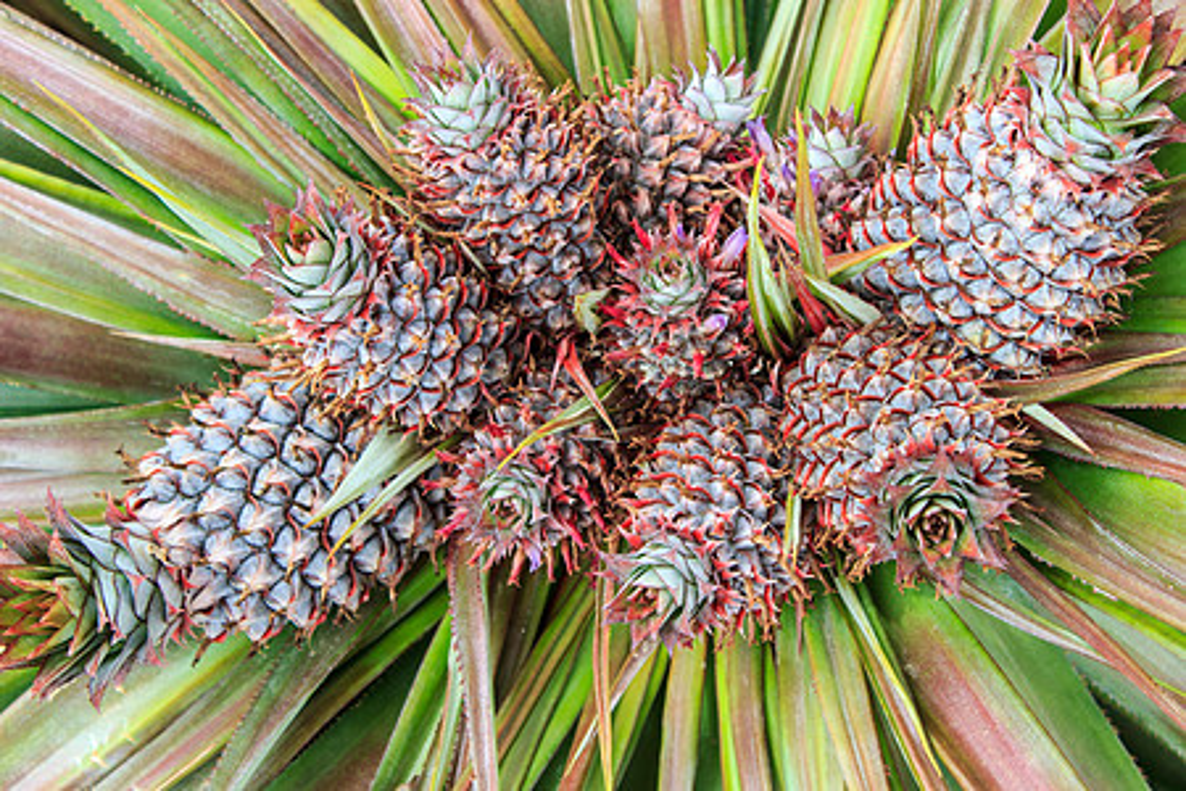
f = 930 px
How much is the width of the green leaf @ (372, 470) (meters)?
~0.013 m
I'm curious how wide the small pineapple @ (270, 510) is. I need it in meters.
~0.101 m
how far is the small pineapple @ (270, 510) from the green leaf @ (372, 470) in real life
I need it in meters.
~0.046 m
